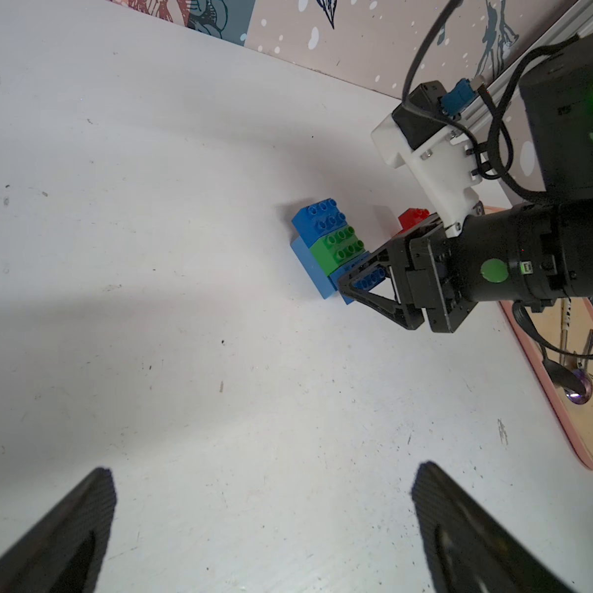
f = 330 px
Q1. Along the approach vector, what's the offset from the TCP to the blue brick located at (317, 219)? Use a full sentence.
A1. Counting only the direction the gripper points, the blue brick located at (317, 219) is ahead of the jaw tips by 25.6 centimeters.

Q2. The gripper must shift which way to line up with the blue brick located at (317, 219), left or right? Use a full sentence.
A2. In this image, the blue brick located at (317, 219) sits on the gripper's right.

